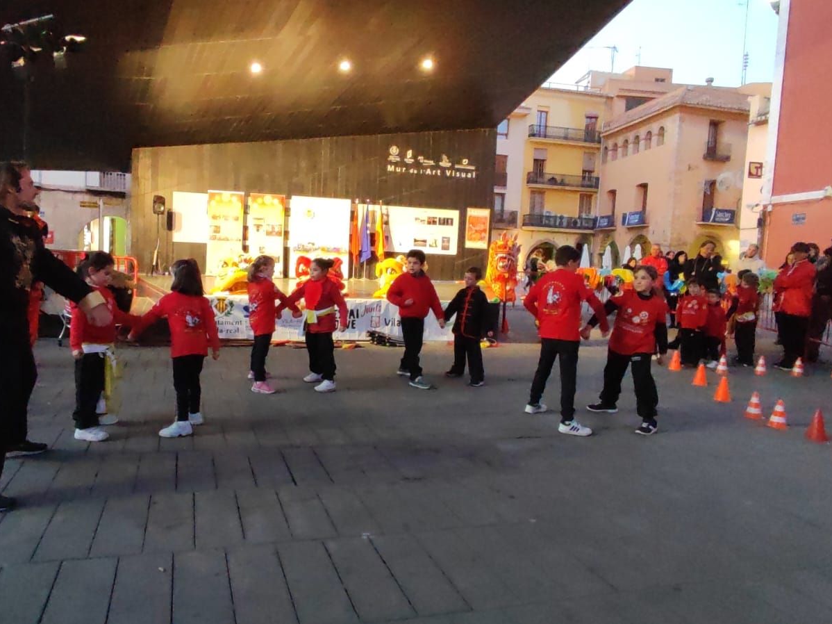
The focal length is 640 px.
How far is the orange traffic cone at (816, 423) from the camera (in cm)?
563.7
